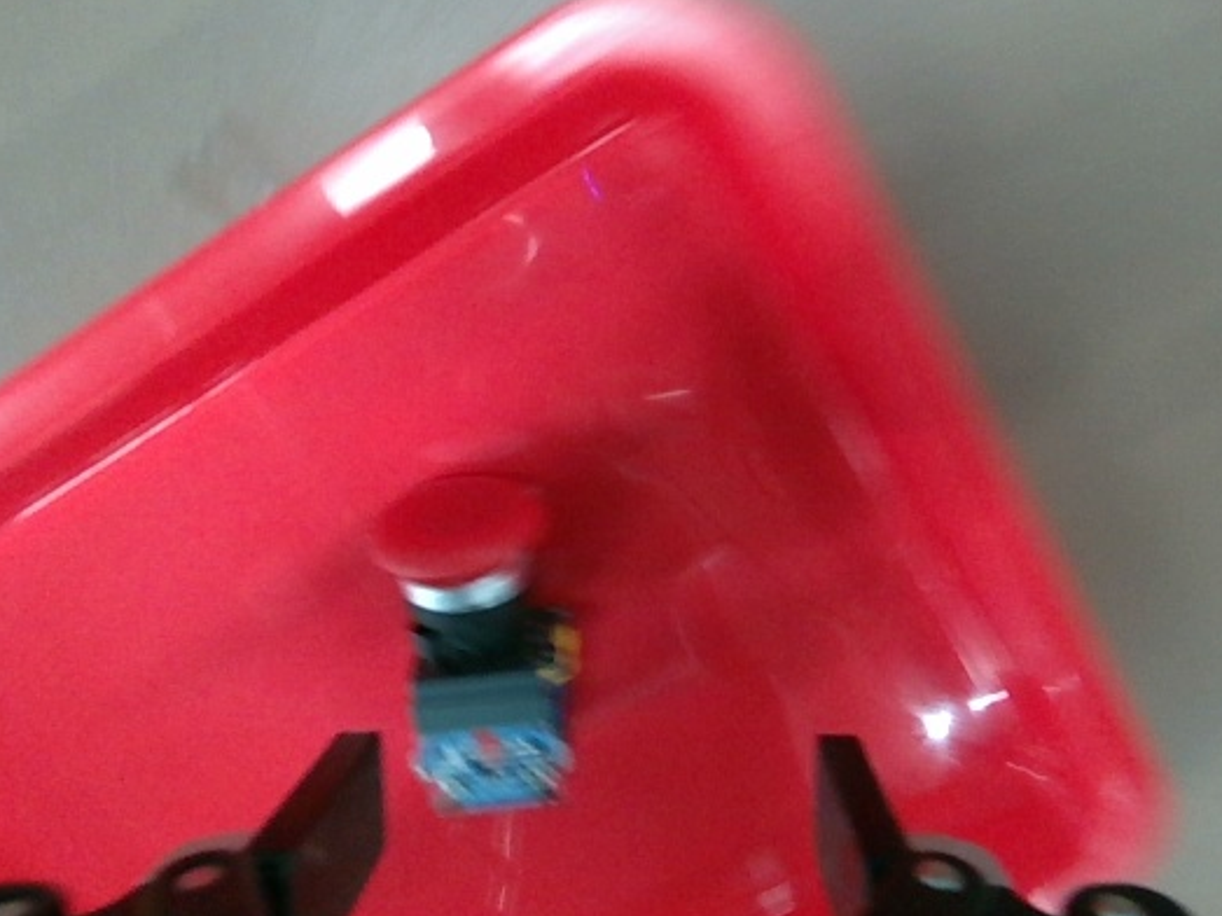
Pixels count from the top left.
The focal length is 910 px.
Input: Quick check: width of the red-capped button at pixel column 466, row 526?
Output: 4.0 centimeters
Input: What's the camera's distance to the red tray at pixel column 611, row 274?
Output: 21.0 centimeters
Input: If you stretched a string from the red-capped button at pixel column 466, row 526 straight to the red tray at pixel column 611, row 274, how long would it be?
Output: 6.7 centimeters
